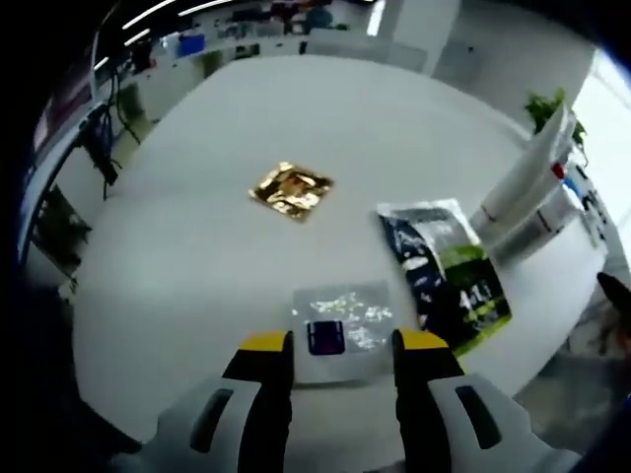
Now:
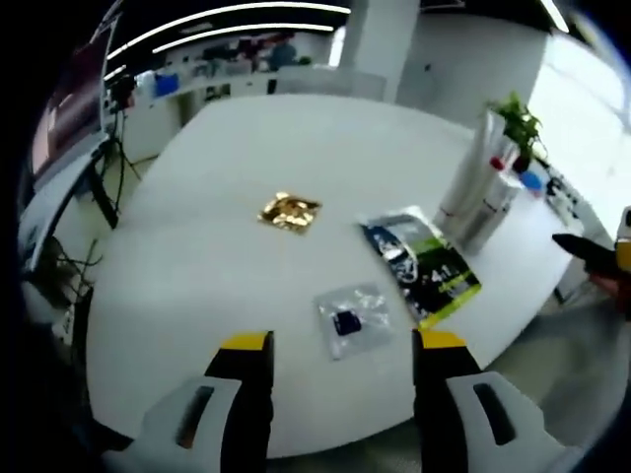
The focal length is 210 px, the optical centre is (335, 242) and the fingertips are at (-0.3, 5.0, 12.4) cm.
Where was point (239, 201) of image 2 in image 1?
[238, 175]
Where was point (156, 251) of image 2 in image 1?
[141, 231]
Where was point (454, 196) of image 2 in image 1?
[502, 197]
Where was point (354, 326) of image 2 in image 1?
[338, 345]
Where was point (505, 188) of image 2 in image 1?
[566, 207]
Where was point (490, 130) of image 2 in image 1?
[562, 131]
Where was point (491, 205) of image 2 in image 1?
[546, 222]
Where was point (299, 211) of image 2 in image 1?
[303, 189]
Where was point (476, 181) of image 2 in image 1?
[532, 187]
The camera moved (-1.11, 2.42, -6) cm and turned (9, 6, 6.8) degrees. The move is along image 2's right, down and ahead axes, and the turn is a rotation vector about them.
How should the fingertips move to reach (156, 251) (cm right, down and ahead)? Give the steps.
In image 1: (141, 231)
Lens distortion: too large to triangulate
Depth ≈ 18.9 cm
Right of the camera ≈ -22.2 cm
Down from the camera ≈ 1.1 cm
Offset = (right, down, depth) - fingertips = (-22.2, 1.1, 18.9) - (-0.3, 5.0, 12.4) = (-21.9, -3.9, 6.5) cm
Between the fingers? no
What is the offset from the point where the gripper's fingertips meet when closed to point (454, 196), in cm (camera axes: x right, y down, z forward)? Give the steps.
In image 1: (502, 197)
Lens distortion: too large to triangulate
Depth ≈ 23.9 cm
Right of the camera ≈ 15.6 cm
Down from the camera ≈ -6.0 cm
Offset = (right, down, depth) - fingertips = (15.6, -6.0, 23.9) - (-0.3, 5.0, 12.4) = (15.9, -11.0, 11.5) cm
Between the fingers? no
